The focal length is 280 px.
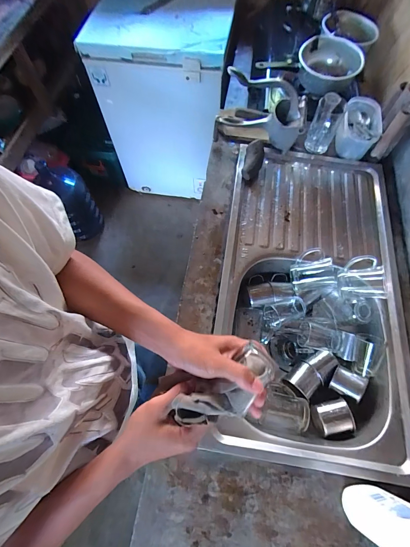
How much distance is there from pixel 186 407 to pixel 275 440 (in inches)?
10.82

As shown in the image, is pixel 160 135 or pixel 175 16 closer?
pixel 175 16

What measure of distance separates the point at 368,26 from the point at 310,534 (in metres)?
1.438

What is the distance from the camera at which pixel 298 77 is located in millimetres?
901

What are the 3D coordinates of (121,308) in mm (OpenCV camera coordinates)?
(-116, 48, 386)

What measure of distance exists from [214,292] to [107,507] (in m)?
1.176

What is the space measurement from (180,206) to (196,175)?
8.53 inches

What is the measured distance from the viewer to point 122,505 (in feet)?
3.858

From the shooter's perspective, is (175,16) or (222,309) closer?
(222,309)

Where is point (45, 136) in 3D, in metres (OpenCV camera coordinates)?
(-0.937, -0.801, 1.635)

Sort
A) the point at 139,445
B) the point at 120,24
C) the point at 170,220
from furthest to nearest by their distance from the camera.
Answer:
the point at 170,220 > the point at 120,24 > the point at 139,445

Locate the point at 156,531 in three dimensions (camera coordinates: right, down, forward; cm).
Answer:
(-7.8, 41.6, 44.8)

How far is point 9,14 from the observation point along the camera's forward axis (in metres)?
1.152

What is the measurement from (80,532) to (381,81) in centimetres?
215.0

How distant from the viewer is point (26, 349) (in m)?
0.256

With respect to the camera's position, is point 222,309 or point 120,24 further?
point 120,24

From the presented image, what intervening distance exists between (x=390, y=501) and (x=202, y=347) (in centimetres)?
38.6

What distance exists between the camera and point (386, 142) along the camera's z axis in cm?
72.5

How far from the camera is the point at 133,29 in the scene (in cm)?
110.7

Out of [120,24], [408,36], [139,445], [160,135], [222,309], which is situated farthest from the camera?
[160,135]

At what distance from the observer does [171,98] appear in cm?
126.9

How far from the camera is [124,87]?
1280mm

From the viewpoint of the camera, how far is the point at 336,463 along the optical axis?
489 mm
